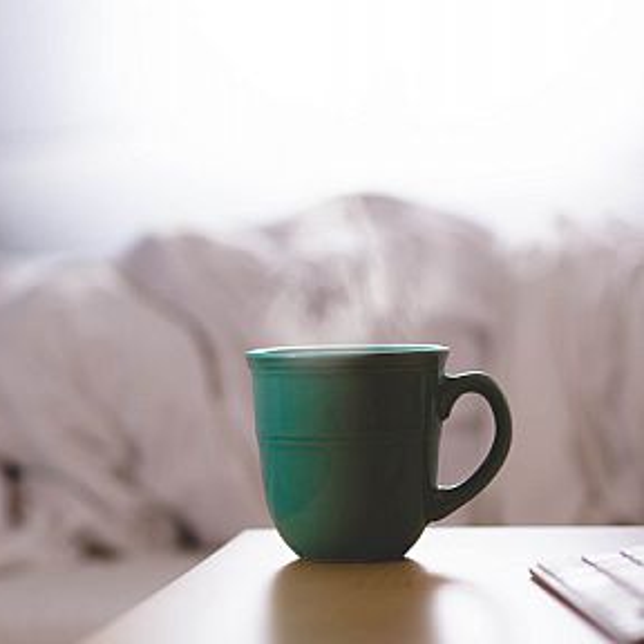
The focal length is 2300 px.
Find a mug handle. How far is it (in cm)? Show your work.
Pixel: (495, 452)
Edge pixels: (457, 508), (484, 374)
Size in pixels = sqrt((484 - 457)**2 + (508 - 374)**2) = 137 px
Actual size ~ 6.5 cm
Distance = focal length * actual size / size in pixels = 2300 * 6.5 / 137 = 109.1 cm
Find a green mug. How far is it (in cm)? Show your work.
Pixel: (363, 446)
Edge pixels: (262, 466), (508, 414)
Size in pixels = sqrt((508 - 262)**2 + (466 - 414)**2) = 251 px
Actual size ~ 11.6 cm
Distance = focal length * actual size / size in pixels = 2300 * 11.6 / 251 = 106.3 cm
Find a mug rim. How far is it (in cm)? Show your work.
Pixel: (343, 354)
Edge pixels: (247, 356), (448, 349)
Size in pixels = sqrt((448 - 247)**2 + (356 - 349)**2) = 201 px
Actual size ~ 9.3 cm
Distance = focal length * actual size / size in pixels = 2300 * 9.3 / 201 = 106.4 cm
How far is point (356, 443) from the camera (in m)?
1.06
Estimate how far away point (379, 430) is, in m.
1.06
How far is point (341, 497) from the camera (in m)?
1.06
